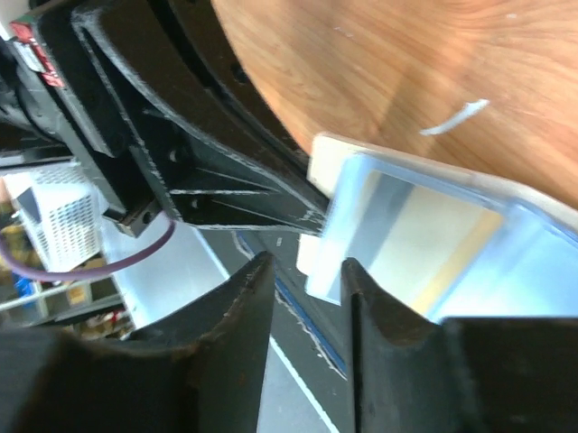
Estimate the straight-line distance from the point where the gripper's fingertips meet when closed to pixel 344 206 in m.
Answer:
0.027

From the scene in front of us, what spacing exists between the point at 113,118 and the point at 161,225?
390 millimetres

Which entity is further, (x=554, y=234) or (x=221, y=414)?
(x=554, y=234)

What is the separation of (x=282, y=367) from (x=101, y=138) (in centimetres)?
25.7

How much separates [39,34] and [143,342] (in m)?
0.098

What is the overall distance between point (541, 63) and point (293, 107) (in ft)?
0.480

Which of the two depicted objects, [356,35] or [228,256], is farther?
[228,256]

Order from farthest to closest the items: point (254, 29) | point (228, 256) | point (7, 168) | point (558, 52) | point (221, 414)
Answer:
point (7, 168) > point (228, 256) > point (254, 29) > point (558, 52) > point (221, 414)

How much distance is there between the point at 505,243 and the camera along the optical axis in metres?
0.143

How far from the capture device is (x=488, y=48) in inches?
5.53

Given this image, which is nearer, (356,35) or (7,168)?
(356,35)

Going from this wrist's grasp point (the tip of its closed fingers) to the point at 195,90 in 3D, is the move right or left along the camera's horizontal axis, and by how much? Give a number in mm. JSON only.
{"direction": "left", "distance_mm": 40}

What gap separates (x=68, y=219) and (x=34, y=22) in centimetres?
79.1

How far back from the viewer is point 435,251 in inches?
6.28

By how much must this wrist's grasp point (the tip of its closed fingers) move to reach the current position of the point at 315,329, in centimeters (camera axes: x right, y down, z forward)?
(1.3, 6.6, 13.4)

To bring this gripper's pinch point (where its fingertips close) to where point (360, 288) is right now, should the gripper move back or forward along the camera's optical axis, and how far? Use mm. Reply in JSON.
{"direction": "back", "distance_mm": 44}

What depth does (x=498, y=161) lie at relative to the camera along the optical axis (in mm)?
147

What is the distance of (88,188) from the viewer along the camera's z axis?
0.808m

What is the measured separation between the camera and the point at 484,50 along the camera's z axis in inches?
5.59

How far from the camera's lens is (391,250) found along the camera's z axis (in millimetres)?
165

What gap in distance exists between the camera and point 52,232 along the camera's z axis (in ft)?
2.640

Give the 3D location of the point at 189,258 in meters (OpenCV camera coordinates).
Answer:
(-0.114, 0.049, 0.462)

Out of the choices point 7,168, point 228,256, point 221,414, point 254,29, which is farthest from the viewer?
point 7,168

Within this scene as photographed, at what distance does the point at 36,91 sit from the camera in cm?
13.6

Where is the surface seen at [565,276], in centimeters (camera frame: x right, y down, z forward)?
(10.1, 2.2, 13.2)

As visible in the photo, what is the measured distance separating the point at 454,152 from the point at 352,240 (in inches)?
2.31

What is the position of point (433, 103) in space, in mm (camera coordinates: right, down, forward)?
(64, -50, 165)
